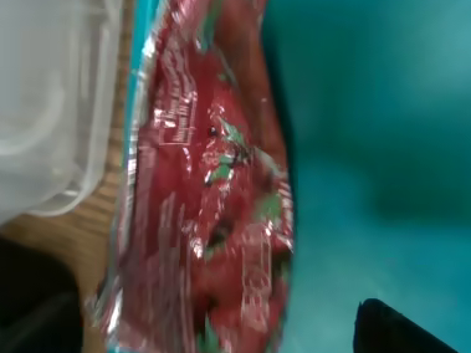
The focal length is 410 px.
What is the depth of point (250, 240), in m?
0.115
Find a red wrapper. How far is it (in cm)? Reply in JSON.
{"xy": [189, 305], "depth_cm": 11.6}
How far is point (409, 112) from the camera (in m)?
0.110
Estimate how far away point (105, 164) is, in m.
0.143
